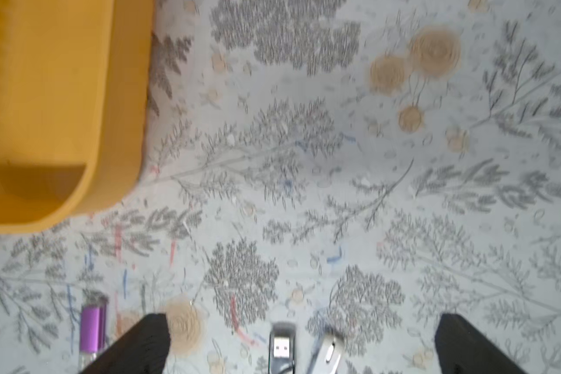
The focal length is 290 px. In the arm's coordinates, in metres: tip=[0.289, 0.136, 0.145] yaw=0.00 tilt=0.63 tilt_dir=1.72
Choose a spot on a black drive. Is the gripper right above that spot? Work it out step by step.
Black drive: at (281, 367)
Spot straight below the gripper: (322, 261)
Offset right in the picture ≈ -0.029 m
Offset up in the picture ≈ -0.069 m
Picture right, in the arm's axes = (cos(yaw), sin(yaw)) = (cos(0.00), sin(0.00)) = (1.000, 0.000)
Picture up, in the arm's axes = (-sin(yaw), cos(yaw)) = (0.000, 1.000)
Move = offset right * picture right + offset up * picture up = -0.029 * (1.000, 0.000) + (-0.069) * (0.000, 1.000) = (-0.029, -0.069) m
New position = tip + move = (0.289, 0.136) + (-0.029, -0.069) = (0.260, 0.067) m
Distance to move = sqrt((-0.029)^2 + (-0.069)^2) = 0.075 m
Lined up (within 0.02 m)? 0.075 >= 0.02, so no
